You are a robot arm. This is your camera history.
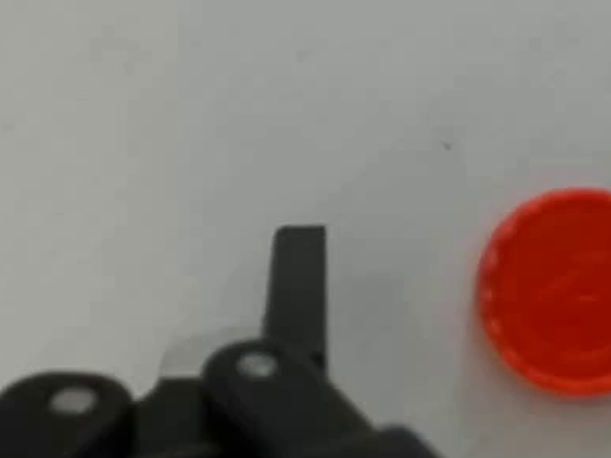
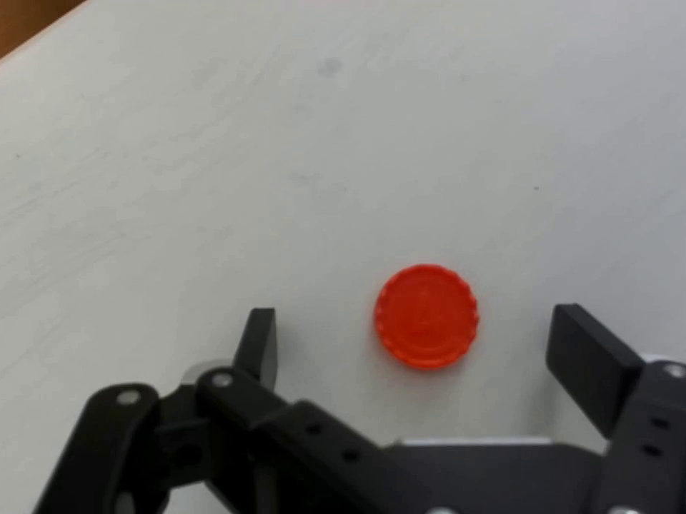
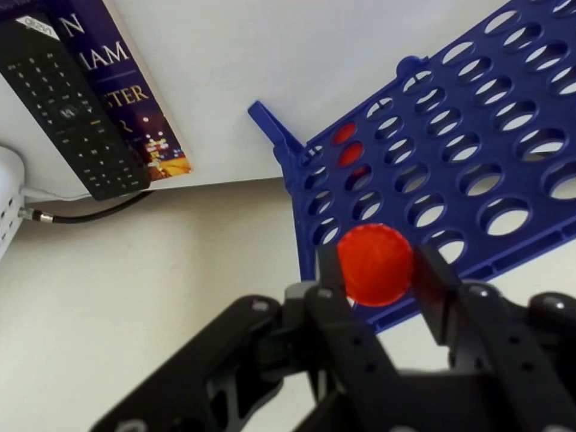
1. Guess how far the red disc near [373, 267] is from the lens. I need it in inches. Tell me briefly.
It's about 6 inches away.
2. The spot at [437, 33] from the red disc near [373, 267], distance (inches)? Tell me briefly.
It comes to 12 inches.
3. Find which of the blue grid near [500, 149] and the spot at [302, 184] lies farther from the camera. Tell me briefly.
It would be the spot at [302, 184].
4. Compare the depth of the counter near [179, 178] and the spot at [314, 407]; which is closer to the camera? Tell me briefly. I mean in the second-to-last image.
The spot at [314, 407], I think.
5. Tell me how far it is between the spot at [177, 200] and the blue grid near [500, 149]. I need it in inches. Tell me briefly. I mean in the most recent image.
Close to 15 inches.
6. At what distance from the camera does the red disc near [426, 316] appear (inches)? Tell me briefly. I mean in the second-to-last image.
It's about 6 inches away.
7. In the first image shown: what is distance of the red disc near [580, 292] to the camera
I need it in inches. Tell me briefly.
7 inches from the camera.
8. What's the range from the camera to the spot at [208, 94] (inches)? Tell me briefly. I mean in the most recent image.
Roughly 16 inches.
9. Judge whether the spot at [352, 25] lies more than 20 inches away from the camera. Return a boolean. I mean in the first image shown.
false
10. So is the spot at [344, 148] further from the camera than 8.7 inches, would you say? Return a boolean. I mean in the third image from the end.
false
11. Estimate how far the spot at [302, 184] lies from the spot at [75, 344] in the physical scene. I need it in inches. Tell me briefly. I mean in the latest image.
About 10 inches apart.
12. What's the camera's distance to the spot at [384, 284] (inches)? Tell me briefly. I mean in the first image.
Around 7 inches.
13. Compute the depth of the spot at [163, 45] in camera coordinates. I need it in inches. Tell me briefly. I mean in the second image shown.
6 inches.
